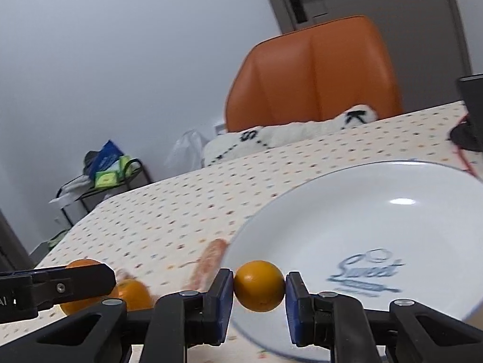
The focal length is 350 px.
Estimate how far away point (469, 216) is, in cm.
22.1
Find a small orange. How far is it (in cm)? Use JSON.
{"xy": [258, 285], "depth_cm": 12.9}
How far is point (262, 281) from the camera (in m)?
0.130
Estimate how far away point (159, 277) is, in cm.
34.1
